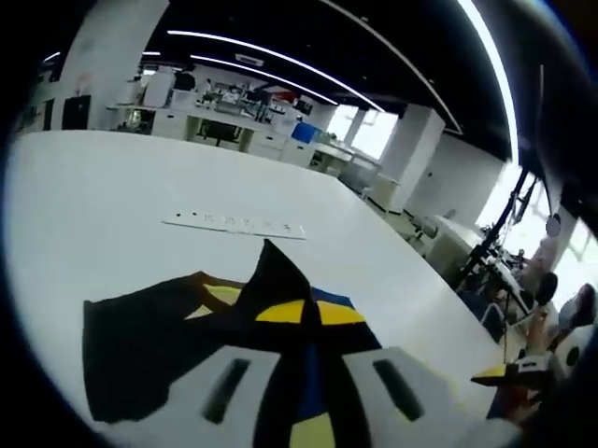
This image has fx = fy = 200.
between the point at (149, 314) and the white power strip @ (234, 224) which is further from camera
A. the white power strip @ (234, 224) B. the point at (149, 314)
A
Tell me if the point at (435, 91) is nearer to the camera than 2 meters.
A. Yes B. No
B
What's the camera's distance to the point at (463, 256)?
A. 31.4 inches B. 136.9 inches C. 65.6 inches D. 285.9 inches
C
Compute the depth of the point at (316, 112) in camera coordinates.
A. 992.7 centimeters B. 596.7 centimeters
B
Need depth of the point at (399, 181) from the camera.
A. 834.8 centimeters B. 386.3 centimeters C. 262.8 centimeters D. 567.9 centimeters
B
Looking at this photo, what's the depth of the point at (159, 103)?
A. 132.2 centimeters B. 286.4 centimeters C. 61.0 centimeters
A
